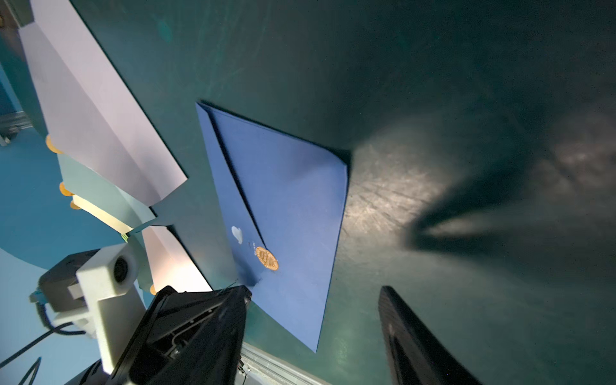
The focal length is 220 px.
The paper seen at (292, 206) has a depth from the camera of fourteen centimetres.
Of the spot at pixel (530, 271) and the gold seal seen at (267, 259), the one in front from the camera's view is the spot at pixel (530, 271).
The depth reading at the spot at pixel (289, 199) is thirteen centimetres.
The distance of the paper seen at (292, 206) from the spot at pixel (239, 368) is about sixty-four centimetres.
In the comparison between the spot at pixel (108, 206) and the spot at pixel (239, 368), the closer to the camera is the spot at pixel (108, 206).
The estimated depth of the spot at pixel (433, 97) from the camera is seven centimetres.
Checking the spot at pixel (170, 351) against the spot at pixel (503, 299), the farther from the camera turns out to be the spot at pixel (170, 351).
